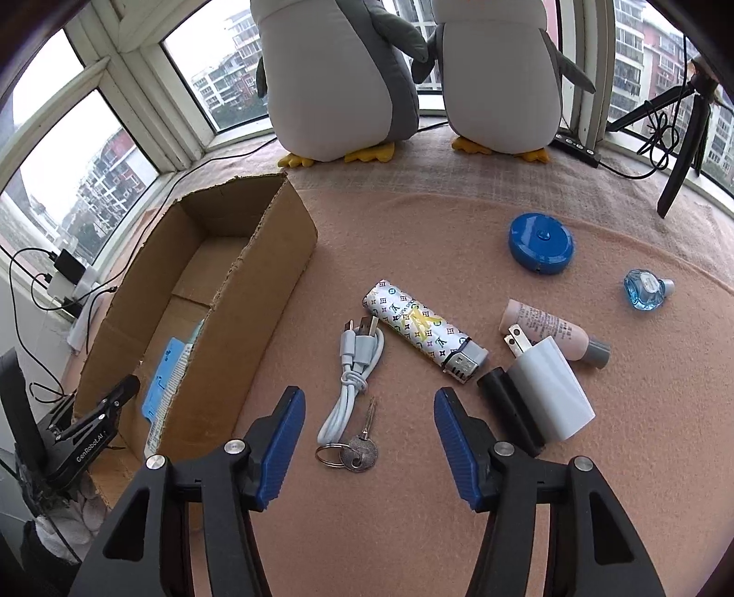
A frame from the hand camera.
**Question:** Taking depth into account, what's the distance between the point at (179,219) and the point at (312,322) (centimetres)? Number only.
**Answer:** 19.9

**Question:** Give the 3D distance separating the point at (478,283) and the point at (536,358). Use centimetres. Number only.
**Answer:** 7.5

**Question:** The point at (478,283) or the point at (179,219), which one's closer?
**Answer:** point at (478,283)

**Question:** How far is the point at (422,137) away from the point at (213,255) (centimetres)? Number only.
**Answer:** 26.8

